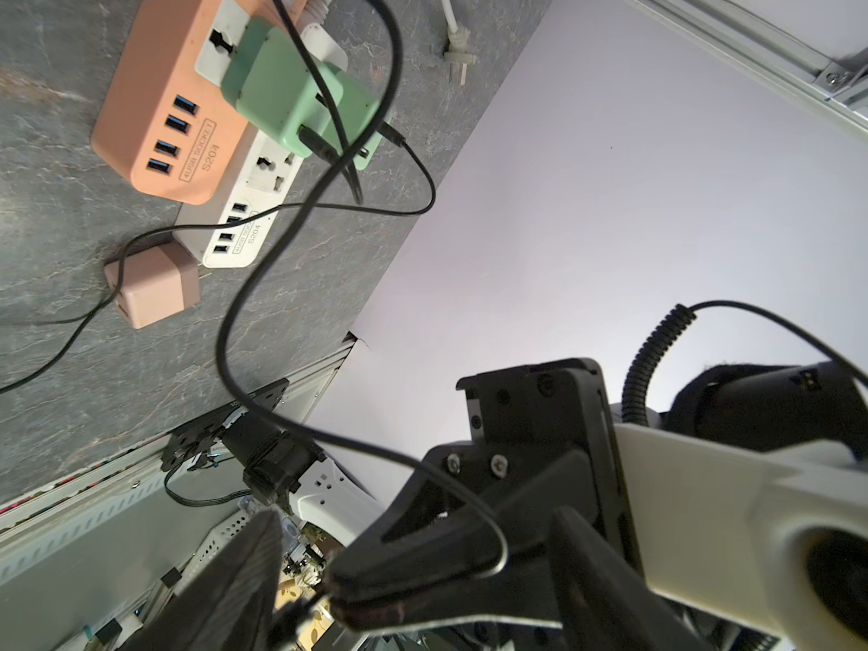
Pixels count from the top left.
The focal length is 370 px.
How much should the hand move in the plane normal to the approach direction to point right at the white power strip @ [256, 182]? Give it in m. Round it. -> 0.10 left / 0.06 up
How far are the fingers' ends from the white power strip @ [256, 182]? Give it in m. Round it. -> 0.23
